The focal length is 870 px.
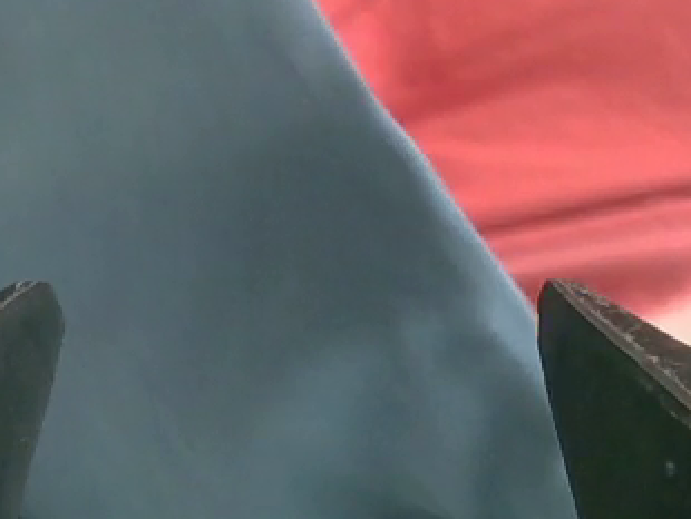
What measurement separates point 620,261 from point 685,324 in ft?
0.933

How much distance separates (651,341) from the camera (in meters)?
0.112

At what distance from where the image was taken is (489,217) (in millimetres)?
518

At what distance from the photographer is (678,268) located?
49.1cm

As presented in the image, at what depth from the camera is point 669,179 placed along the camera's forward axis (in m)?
0.482

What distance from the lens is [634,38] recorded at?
0.543 meters

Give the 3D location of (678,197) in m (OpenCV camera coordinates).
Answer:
(0.182, -0.035, 0.479)

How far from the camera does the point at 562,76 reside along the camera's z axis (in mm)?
570

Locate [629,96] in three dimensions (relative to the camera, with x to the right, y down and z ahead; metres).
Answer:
(0.174, -0.100, 0.533)

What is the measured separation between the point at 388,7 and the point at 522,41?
0.109 metres

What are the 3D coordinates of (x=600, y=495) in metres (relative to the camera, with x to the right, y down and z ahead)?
(0.034, 0.032, 0.120)

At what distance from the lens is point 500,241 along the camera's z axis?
506mm

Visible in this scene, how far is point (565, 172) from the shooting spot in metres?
0.515

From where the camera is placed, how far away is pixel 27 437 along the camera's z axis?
13.6cm
